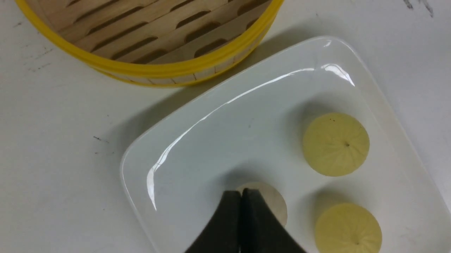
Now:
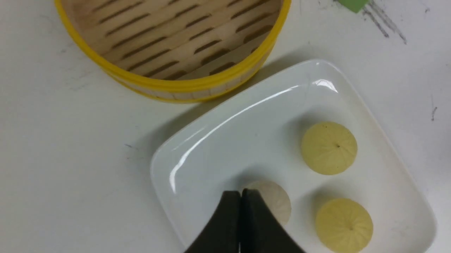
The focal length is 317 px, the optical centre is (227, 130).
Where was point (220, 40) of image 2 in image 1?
[208, 10]
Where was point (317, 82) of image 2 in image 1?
[325, 66]
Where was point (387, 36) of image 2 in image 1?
[411, 7]
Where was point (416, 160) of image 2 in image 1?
[435, 158]
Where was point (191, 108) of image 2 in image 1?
[172, 93]
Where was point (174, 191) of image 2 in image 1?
[151, 194]
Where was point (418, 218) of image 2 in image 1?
[433, 224]
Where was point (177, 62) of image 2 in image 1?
[155, 38]
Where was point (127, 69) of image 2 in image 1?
[93, 47]
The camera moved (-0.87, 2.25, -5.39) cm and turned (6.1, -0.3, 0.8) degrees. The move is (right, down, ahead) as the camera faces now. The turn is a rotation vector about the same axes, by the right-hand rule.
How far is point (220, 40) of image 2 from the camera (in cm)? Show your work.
Same point in image 1: (208, 10)
Lens distortion: small
Corrected for the turn = (208, 10) rotated by (-6.1, 0.3, -0.8) degrees = (209, 48)
Disparity in x = 209 - 220 = -11 px
Pixels from centre = 209 - 227 = -18 px
Depth = (focal length * move right - pixels from centre * move ahead) / disparity = (317 * (-0.87) - (-18) * (-5.39)) / (-11) = (-275.79 - 97.02) / (-11) = -372.81 / (-11) = 33.9 cm
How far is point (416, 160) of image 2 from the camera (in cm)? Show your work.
Same point in image 1: (435, 158)
Lens distortion: small
Corrected for the turn = (435, 158) rotated by (-6.1, 0.3, -0.8) degrees = (441, 190)
Disparity in y = 190 - 160 = 30 px
Pixels from centre = 190 - 130 = 60 px
Depth = (focal length * move down - pixels from centre * move ahead) / disparity = (317 * 2.25 - 60 * (-5.39)) / 30 = (713.25 - (-323.4)) / 30 = 1036.65 / 30 = 34.6 cm
